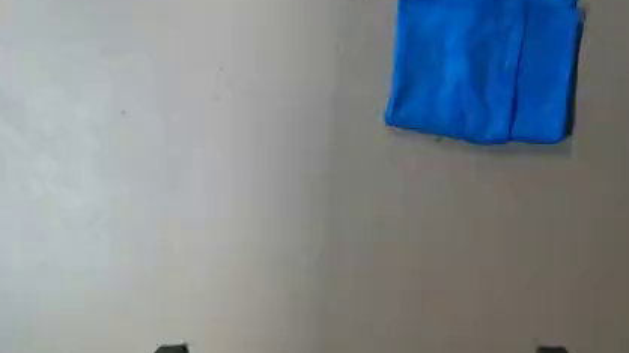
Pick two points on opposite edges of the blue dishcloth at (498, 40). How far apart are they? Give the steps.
Physical size ~ 17.2 cm
Opposite edges: (397, 29), (576, 50)
Size in pixels = sqrt((576 - 397)**2 + (50 - 29)**2) = 180 px
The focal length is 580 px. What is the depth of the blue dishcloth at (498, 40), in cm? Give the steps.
Distance from the camera = focal length * physical size / size in pixels = 580 * 17.2 / 180 = 55.4 cm
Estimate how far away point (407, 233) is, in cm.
59.0
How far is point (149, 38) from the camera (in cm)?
56.6
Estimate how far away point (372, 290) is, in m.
0.60
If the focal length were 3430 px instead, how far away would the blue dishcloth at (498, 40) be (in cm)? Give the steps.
Distance from the camera = focal length * physical size / size in pixels = 3430 * 17.2 / 180 = 327.8 cm
